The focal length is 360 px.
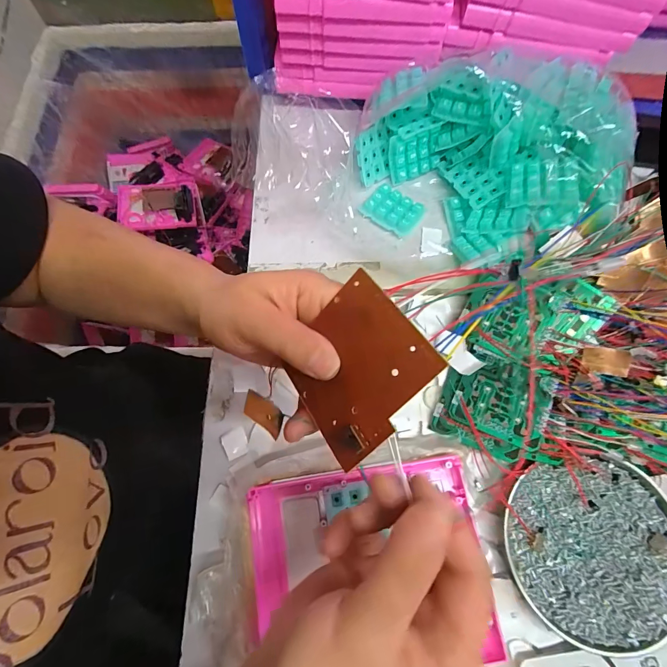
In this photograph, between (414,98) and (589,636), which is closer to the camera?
(589,636)

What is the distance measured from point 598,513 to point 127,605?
39.1cm

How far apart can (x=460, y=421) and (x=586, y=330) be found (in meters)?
0.127

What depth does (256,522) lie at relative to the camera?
27.1 cm

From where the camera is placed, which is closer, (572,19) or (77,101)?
(572,19)

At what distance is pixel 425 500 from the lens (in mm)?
147

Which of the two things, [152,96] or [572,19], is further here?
[152,96]

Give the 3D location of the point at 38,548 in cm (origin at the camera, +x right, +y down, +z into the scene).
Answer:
(-15.2, 11.1, 18.5)

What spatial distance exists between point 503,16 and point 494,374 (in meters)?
0.325

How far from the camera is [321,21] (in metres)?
0.324

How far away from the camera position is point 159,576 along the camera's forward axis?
316 mm

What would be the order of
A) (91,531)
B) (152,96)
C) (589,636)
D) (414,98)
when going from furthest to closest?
1. (152,96)
2. (414,98)
3. (589,636)
4. (91,531)

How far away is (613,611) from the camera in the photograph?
0.865 ft

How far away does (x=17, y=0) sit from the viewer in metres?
0.904

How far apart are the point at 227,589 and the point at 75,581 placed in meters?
0.100

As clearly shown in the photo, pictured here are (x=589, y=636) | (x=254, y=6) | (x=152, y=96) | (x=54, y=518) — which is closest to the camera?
(x=54, y=518)

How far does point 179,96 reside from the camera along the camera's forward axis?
39.62 inches

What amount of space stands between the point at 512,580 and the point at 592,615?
56 mm

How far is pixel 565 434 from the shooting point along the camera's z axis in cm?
28.6

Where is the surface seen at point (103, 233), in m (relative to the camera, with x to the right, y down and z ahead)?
(-0.177, -0.077, 0.275)

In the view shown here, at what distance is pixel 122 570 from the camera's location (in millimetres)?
307

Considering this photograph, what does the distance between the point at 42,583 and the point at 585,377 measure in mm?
380

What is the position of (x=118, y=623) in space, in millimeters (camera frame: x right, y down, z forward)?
(-170, 229, 283)
